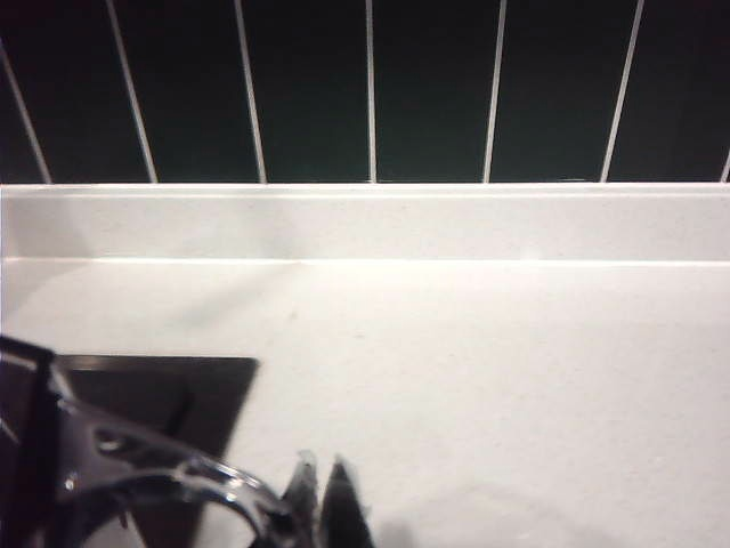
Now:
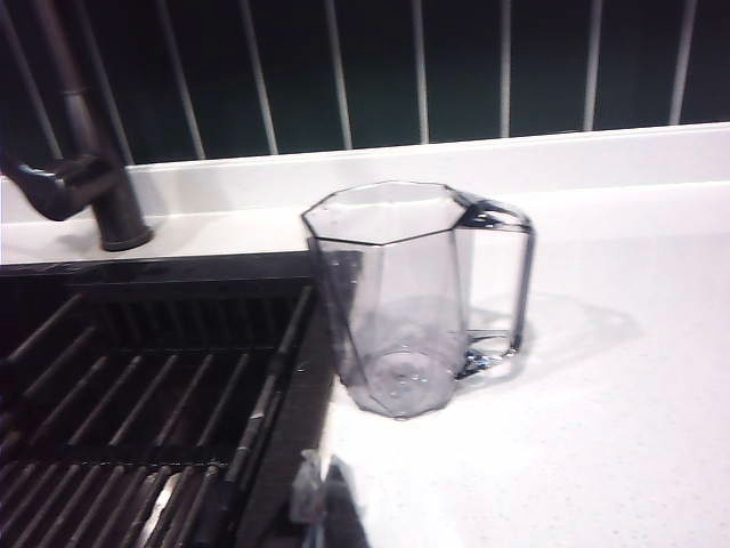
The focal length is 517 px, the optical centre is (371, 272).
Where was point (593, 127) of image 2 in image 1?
[609, 176]
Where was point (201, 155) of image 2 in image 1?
[45, 177]
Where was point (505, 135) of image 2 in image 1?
[486, 179]
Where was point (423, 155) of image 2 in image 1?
[368, 201]
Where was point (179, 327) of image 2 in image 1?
out of view
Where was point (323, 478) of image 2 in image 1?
on the gripper
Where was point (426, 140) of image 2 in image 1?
[372, 178]
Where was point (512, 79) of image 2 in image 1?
[502, 101]
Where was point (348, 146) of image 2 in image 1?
[261, 179]
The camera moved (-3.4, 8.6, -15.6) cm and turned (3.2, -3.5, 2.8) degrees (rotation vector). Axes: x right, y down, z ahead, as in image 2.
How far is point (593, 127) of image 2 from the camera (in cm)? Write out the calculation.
In image 1: (609, 176)
Lens distortion: small
Corrected for the turn = (609, 176) rotated by (-3.2, 3.5, -2.8) degrees = (641, 191)
Shift in y = 191 - 127 = 64 px
Pixels from centre = 191 - 272 = -81 px
Depth = (focal length * move down - pixels from centre * move ahead) / shift = (517 * 8.6 - (-81) * (-15.6)) / 64 = (4446.2 - 1263.6) / 64 = 3182.6 / 64 = 49.7 cm
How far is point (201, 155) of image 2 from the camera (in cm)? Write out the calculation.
In image 1: (45, 177)
Lens distortion: small
Corrected for the turn = (45, 177) rotated by (-3.2, 3.5, -2.8) degrees = (86, 224)
Shift in x = 86 - 201 = -115 px
Pixels from centre = 86 - 371 = -285 px
Depth = (focal length * move right - pixels from centre * move ahead) / shift = (517 * (-3.4) - (-285) * (-15.6)) / (-115) = (-1757.8 - 4446) / (-115) = -6203.8 / (-115) = 53.9 cm
